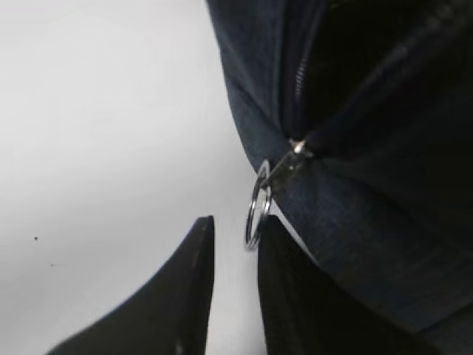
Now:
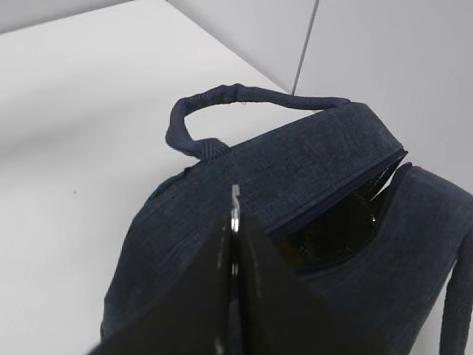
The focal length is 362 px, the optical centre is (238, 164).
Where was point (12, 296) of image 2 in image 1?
[143, 48]
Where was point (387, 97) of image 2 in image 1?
out of view
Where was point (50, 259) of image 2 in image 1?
[189, 12]
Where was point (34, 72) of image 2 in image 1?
out of view
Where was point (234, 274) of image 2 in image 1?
on the gripper
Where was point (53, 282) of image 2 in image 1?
[193, 39]
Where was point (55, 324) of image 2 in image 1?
[195, 84]
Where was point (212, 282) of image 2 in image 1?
on the gripper
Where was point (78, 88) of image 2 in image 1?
out of view
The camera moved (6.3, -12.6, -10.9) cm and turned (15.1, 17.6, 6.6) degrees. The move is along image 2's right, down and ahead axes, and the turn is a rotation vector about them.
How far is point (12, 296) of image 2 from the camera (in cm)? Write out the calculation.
Match in image 1: (143, 48)
Lens distortion: small
Without the rotation = (143, 48) rotated by (-15.1, -17.6, -6.6) degrees = (8, 158)
Disparity in y = 158 − 296 = -138 px
Pixels from centre = 158 − 164 = -6 px
Depth = (focal length × move down − pixels from centre × move ahead) / disparity = (362 × (-12.6) − (-6) × (-10.9)) / (-138) = (-4561.2 − 65.4) / (-138) = -4626.6 / (-138) = 33.5 cm
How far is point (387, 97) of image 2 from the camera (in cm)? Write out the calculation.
Match in image 1: out of view, so can't triangulate
Depth ≈ 46.3 cm
